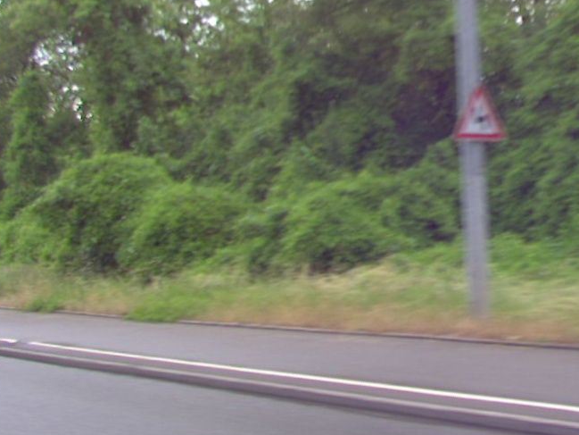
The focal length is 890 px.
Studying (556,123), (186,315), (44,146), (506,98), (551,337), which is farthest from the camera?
(44,146)

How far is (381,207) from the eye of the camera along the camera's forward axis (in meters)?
18.4

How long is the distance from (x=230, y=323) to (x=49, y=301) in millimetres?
7235

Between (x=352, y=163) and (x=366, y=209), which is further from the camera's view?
(x=352, y=163)

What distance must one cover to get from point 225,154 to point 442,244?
7.88 meters

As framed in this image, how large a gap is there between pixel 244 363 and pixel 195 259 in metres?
9.60

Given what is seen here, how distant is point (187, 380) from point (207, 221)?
10.8m

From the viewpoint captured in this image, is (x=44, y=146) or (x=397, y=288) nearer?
(x=397, y=288)

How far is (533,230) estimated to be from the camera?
18.8m

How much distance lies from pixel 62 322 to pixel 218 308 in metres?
4.47

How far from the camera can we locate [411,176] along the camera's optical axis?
19543mm

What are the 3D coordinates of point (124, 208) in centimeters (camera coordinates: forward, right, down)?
(2287, -386, -20)

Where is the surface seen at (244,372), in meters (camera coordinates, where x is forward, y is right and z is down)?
(10.63, -0.50, 1.74)

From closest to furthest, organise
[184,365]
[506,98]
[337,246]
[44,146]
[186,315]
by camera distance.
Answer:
[184,365] < [186,315] < [337,246] < [506,98] < [44,146]

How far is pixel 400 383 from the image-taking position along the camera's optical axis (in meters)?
9.07

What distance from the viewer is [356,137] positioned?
74.1 feet

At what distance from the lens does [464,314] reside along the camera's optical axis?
11774 mm

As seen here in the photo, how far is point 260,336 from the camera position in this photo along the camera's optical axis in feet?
44.8

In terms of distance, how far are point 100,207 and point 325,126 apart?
5692mm

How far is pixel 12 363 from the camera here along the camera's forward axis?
542 inches

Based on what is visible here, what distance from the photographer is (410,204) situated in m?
18.8

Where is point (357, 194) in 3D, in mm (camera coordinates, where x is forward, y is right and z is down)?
(18693, 1427, -473)

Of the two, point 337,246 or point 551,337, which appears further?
point 337,246
